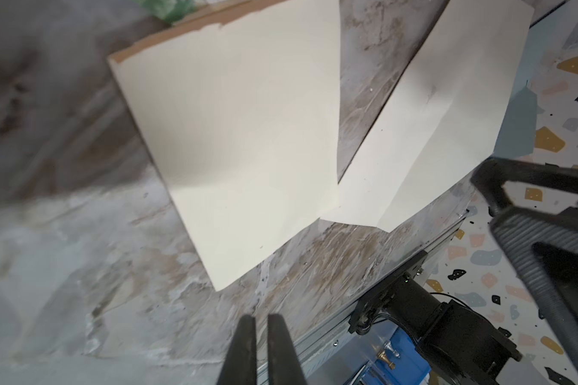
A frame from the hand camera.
Exercise: find the lateral displacement from the fingertips to the white sheet at (233, 92). Use mm. A rough figure will do.
Left: 12 millimeters.
Would the gripper still be short of the white sheet at (233, 92) after advancing 20 millimeters in the direction it points?
(1) Yes
(2) No
(1)
Before grasping, in my camera's picture, do I need to go up or down to point straight at the white sheet at (233, 92)?
(1) up
(2) down
(1)
